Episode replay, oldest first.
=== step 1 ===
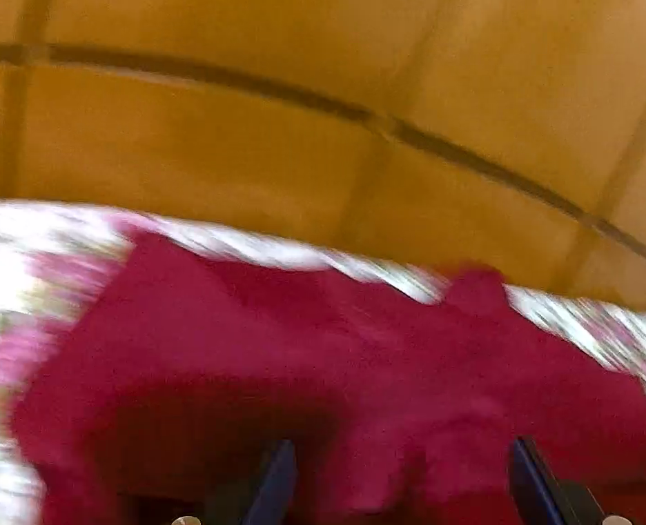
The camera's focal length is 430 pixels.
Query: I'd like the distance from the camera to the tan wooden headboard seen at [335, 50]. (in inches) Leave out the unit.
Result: 15.2
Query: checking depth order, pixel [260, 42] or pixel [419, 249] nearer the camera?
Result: pixel [260, 42]
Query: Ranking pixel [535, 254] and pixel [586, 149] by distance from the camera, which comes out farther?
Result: pixel [535, 254]
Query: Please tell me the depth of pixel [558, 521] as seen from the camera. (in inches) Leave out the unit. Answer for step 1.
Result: 2.5
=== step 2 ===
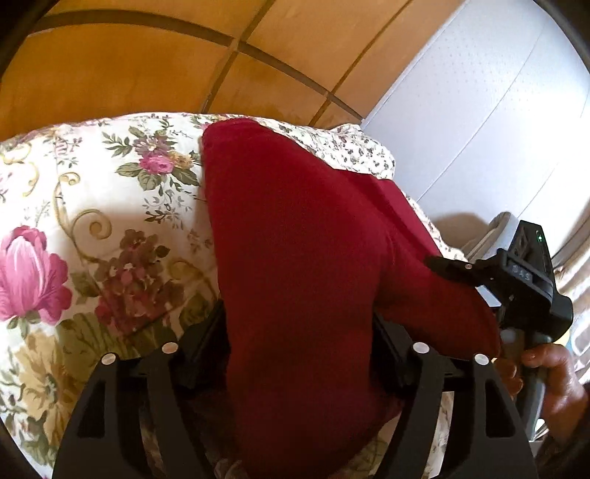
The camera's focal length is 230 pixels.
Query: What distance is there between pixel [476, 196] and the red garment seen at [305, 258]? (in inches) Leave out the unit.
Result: 38.9
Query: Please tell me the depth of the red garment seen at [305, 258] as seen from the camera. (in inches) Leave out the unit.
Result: 3.8
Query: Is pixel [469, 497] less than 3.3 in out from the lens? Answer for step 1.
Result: No.
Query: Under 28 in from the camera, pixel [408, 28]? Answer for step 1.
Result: Yes.
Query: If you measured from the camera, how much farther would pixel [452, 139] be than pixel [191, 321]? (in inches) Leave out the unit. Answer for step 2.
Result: 22.8
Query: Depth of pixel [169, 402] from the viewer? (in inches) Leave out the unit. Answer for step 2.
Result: 1.8
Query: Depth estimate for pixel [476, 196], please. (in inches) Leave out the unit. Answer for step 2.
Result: 27.8
